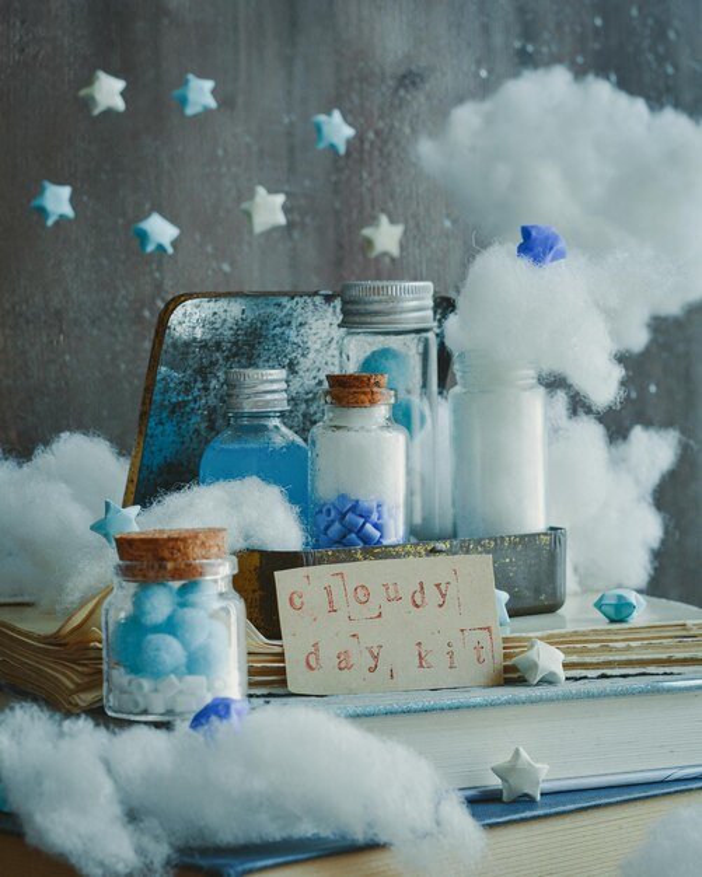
Looking at this photo, is the small jar with cotton balls at (173, 626) or the tall jar with white cap at (408, 370) farther from where the picture was taken?

the tall jar with white cap

Measure longest side of the jar lid at (173, 554). Use inches.

1.0 inches

The tall jar with white cap at (408, 370) — how wide is it in reality, in inches?

1.1 inches

I need the width of the small jar with cotton balls at (173, 626). Use inches.

1.3 inches

hmm, the tall jar with white cap at (408, 370) or the blue cotton ball at (128, 643), which one is actually larger

the tall jar with white cap

Give the depth of the blue cotton ball at (128, 643) relative to the camera. Use inches.

18.5 inches

how big is the paper tag at (390, 625) lengthwise
Use inches.

2.1 inches

